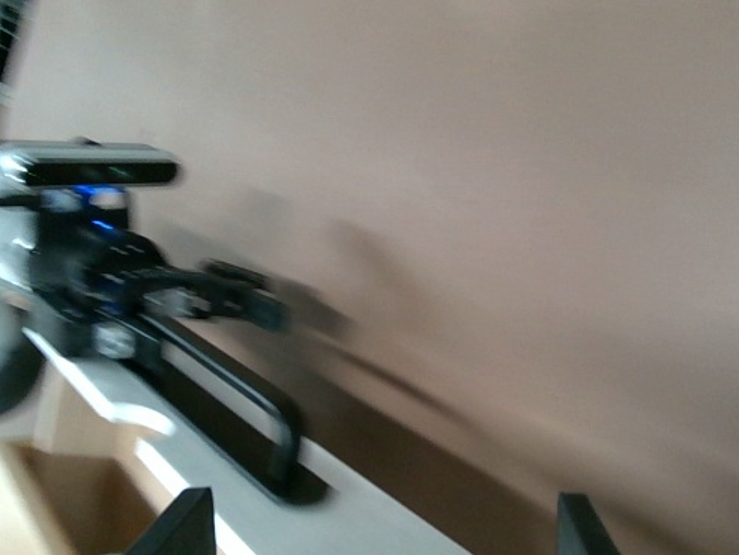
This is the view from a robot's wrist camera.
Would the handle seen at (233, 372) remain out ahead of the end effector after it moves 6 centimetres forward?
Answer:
yep
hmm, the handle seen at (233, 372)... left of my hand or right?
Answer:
left
